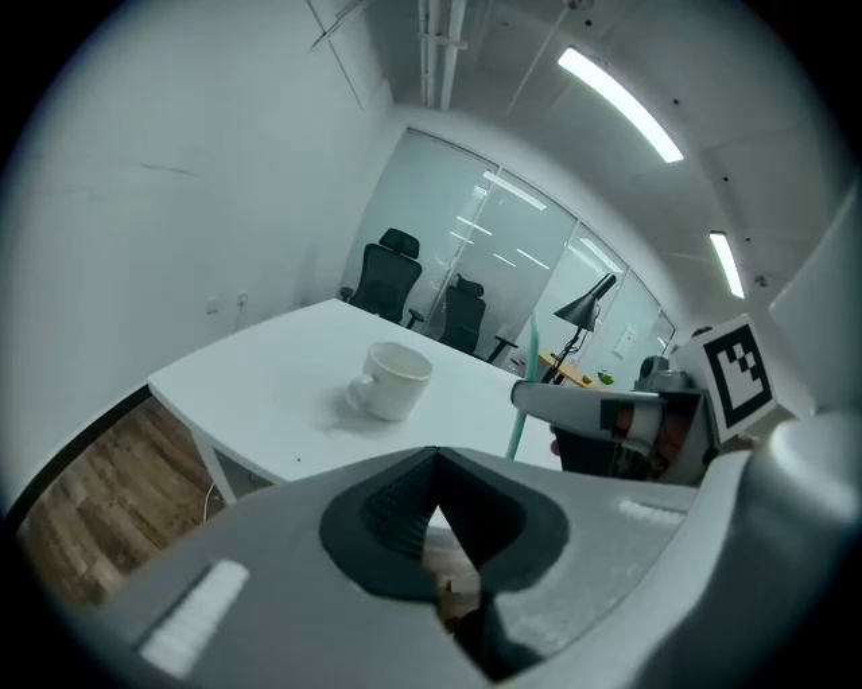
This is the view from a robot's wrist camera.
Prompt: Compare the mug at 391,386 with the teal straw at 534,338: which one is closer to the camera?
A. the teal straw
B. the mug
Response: A

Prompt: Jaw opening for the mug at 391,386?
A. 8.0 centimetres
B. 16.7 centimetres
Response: A

